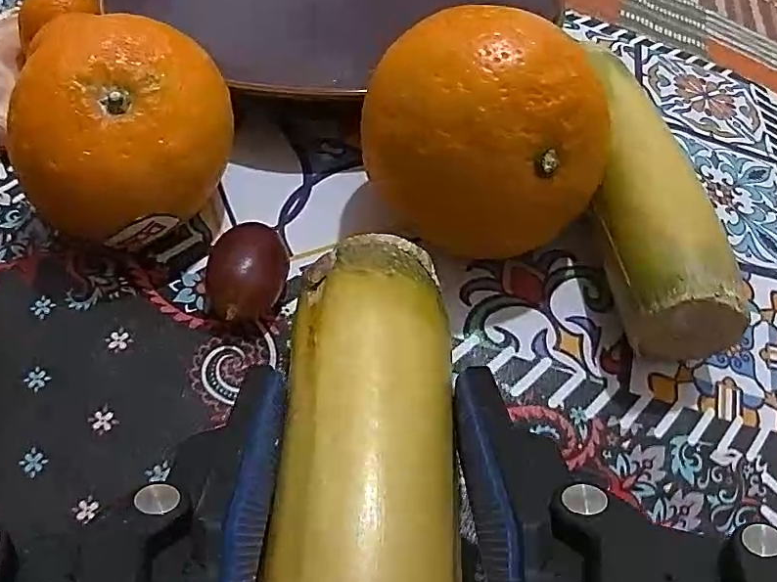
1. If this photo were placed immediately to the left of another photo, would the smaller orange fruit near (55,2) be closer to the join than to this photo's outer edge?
no
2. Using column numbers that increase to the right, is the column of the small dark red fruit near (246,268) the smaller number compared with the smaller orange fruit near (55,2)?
no
